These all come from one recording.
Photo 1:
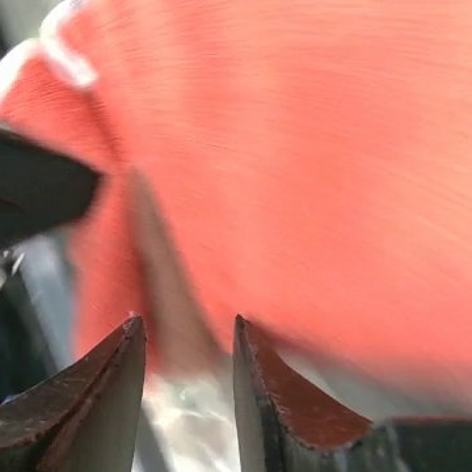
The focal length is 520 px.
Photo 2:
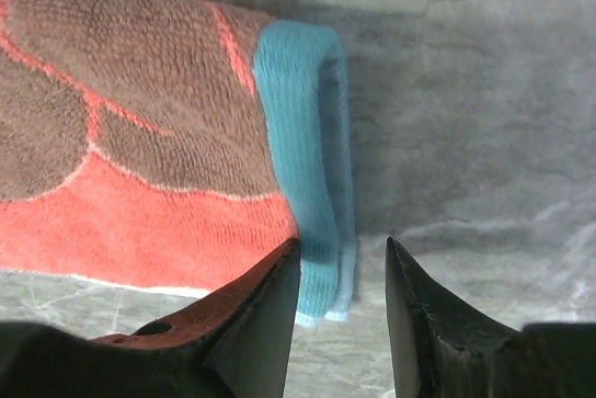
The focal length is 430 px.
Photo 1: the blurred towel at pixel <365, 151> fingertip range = 74 millimetres
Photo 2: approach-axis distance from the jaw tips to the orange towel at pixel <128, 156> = 10 millimetres
